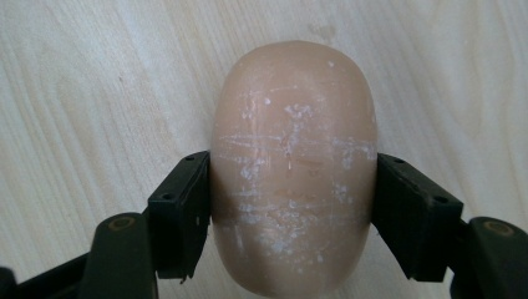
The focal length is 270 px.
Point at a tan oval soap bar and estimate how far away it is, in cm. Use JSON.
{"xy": [294, 152], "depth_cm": 7.6}
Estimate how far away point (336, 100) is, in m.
0.08
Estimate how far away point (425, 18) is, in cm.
12.2
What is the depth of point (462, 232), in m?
0.07
